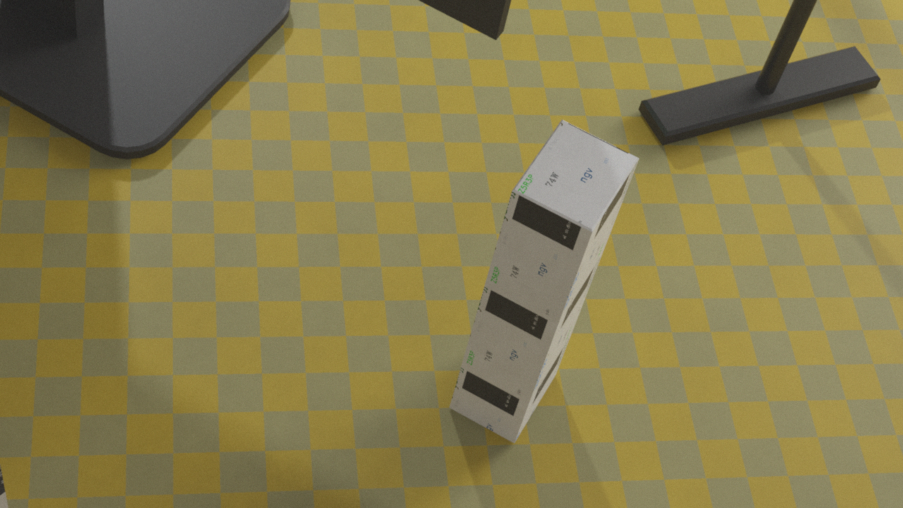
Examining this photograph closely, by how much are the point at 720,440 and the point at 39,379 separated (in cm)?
34.7

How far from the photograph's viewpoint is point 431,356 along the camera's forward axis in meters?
0.789

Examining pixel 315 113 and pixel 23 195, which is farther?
pixel 315 113

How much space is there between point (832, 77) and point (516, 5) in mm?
203

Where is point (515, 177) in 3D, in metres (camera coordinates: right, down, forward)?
(0.037, -0.044, 0.871)

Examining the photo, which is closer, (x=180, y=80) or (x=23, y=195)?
(x=23, y=195)

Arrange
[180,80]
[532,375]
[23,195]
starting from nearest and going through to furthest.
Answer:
1. [532,375]
2. [23,195]
3. [180,80]

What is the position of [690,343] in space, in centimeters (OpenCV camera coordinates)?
(12.9, 4.9, 81.9)

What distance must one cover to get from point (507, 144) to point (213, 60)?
17.8 cm

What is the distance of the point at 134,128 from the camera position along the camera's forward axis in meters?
0.837

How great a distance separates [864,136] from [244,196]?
385mm

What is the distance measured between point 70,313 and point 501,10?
0.879 ft

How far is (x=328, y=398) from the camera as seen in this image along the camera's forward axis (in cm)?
76.5

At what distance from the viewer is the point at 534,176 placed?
63.7cm

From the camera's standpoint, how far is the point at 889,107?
95.2 cm

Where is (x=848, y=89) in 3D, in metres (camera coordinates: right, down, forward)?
(0.248, -0.103, 0.945)

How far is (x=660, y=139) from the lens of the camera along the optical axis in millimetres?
900

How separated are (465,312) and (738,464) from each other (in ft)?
0.535

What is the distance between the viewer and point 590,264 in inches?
26.80

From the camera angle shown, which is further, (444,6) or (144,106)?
(144,106)

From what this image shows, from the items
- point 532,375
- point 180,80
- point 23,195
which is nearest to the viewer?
point 532,375

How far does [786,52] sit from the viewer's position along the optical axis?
0.896m

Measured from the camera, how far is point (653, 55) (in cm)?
94.8
